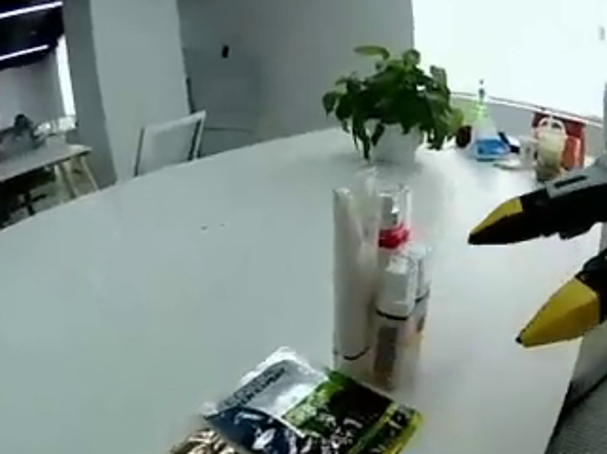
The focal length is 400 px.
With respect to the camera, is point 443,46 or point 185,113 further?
point 185,113

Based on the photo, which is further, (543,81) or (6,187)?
(6,187)

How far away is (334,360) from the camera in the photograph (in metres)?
0.348

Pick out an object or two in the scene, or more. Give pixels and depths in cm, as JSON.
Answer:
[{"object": "red collar", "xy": [393, 238], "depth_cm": 33.0}, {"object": "white table", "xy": [97, 321], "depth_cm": 44.6}, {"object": "tall white tube", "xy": [353, 268], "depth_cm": 29.5}, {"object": "potted plant", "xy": [402, 95], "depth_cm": 98.4}]

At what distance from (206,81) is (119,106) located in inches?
46.60

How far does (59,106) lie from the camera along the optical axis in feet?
15.709

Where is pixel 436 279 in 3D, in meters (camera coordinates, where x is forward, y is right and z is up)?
(0.509, 0.178, -0.065)

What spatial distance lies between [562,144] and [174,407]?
3.700 ft

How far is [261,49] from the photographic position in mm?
3095

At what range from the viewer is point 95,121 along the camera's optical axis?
260.0 centimetres

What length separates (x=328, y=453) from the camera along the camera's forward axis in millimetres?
267

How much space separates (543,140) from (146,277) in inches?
41.34

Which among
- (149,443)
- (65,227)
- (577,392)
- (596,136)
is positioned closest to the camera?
(149,443)

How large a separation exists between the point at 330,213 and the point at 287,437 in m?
0.509

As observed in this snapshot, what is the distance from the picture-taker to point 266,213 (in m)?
0.759

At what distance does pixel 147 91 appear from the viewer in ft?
8.958

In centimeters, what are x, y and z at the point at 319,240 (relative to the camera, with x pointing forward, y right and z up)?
(63.5, 2.5, -2.1)

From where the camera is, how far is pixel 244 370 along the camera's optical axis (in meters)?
0.363
